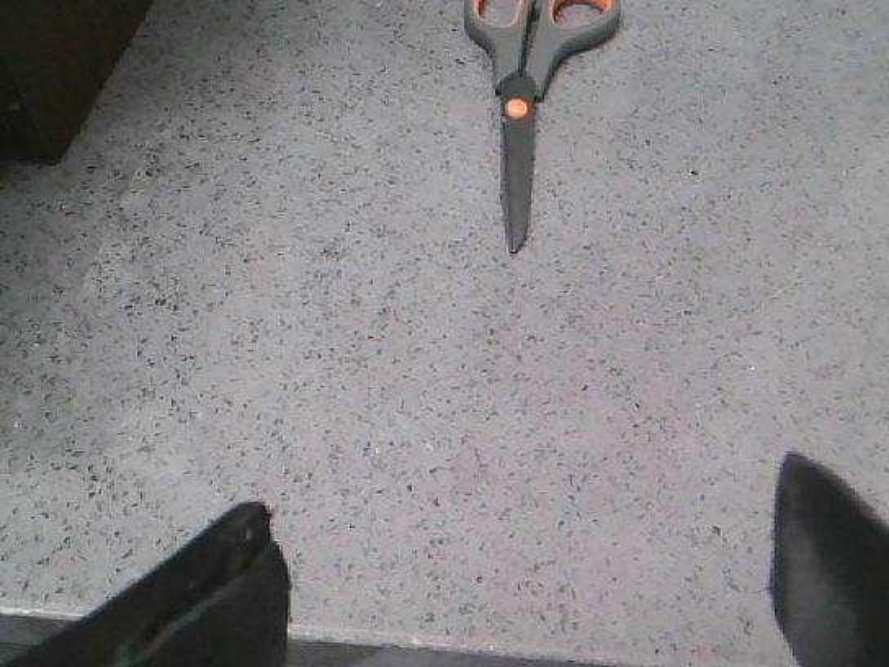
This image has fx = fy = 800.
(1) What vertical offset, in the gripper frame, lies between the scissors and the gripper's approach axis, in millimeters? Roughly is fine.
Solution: Up by 53 mm.
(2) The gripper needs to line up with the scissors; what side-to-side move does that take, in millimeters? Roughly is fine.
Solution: Left by 2 mm.
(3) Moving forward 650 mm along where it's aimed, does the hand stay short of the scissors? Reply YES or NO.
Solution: NO.
